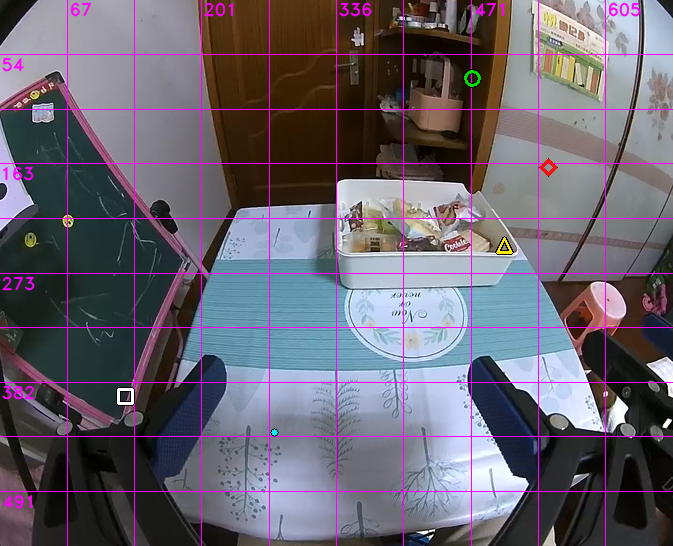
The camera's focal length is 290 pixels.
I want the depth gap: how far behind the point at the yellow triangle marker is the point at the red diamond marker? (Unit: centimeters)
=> Roughly 42 cm.
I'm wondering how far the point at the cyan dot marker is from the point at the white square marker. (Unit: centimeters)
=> Roughly 40 cm.
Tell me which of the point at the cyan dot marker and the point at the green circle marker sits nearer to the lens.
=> The point at the cyan dot marker.
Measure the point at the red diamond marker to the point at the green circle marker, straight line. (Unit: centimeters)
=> Roughly 47 cm.
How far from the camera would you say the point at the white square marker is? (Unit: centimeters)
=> Roughly 45 cm.
